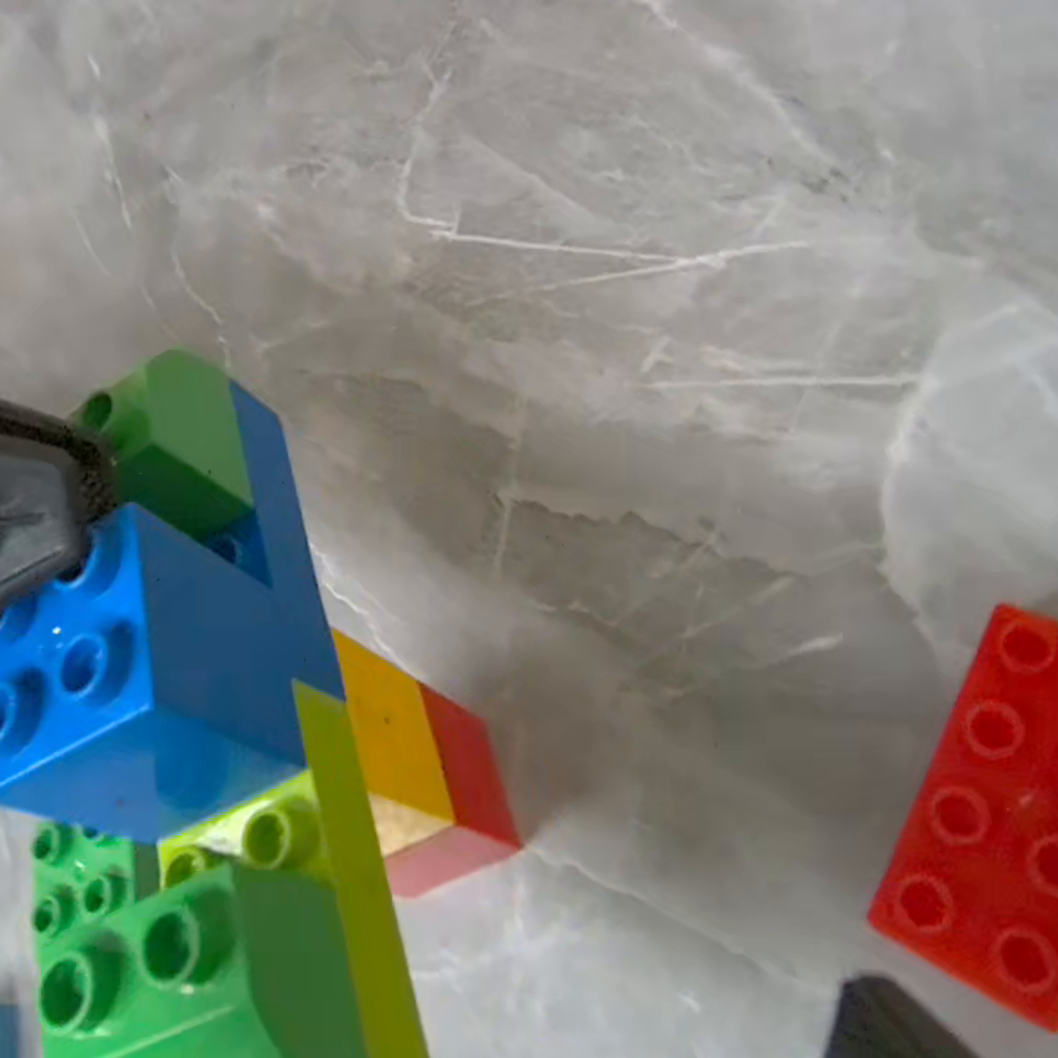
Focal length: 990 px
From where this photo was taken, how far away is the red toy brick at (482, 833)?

21.9 cm.

